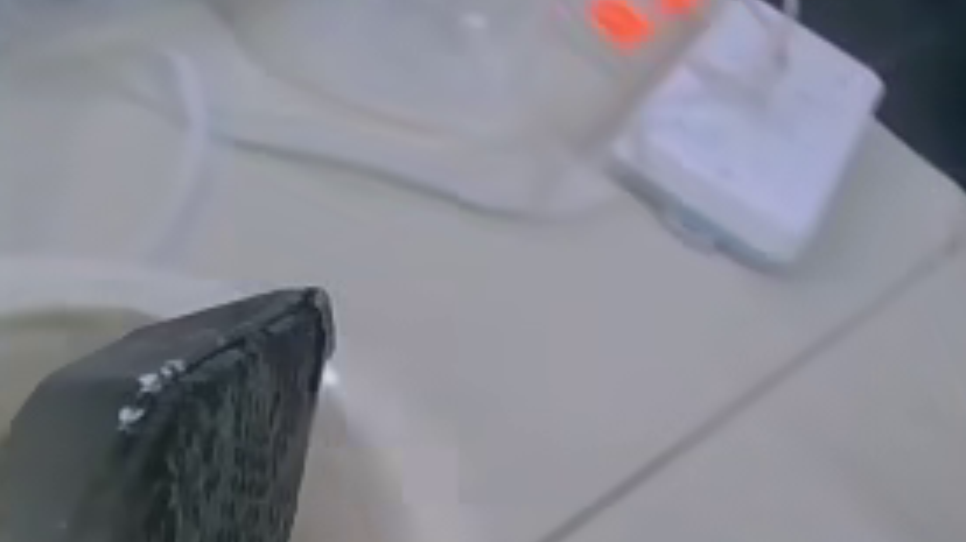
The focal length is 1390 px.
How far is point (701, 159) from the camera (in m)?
0.552
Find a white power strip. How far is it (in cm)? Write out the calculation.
Position in the image: (740, 145)
Edge pixels: (667, 82), (838, 184)
Size in pixels = √((838 - 667)² + (184 - 82)²) = 199 px
Physical size ≈ 8.5 cm
Depth = focal length × physical size / size in pixels = 1390 × 8.5 / 199 = 59.4 cm
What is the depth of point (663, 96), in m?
0.575
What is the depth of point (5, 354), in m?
0.191
